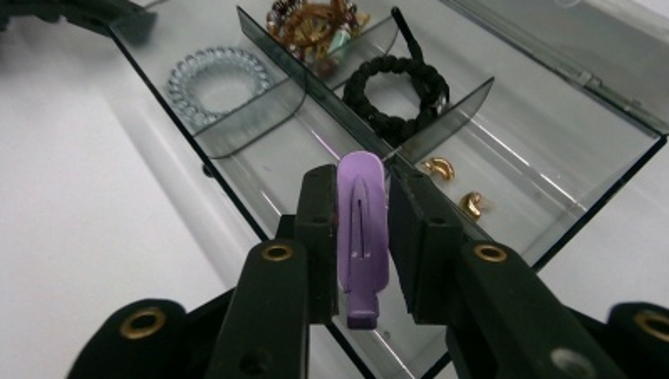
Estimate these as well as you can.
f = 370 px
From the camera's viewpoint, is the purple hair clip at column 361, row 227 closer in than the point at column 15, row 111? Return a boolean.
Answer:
True
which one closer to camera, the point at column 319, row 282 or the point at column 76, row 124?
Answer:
The point at column 319, row 282.
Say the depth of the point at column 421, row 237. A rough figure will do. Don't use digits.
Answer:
Seventy-one millimetres.
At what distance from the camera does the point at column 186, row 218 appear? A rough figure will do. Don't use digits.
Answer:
One hundred sixty millimetres.
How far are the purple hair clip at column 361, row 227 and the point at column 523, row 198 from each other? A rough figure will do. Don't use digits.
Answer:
Ninety-eight millimetres.
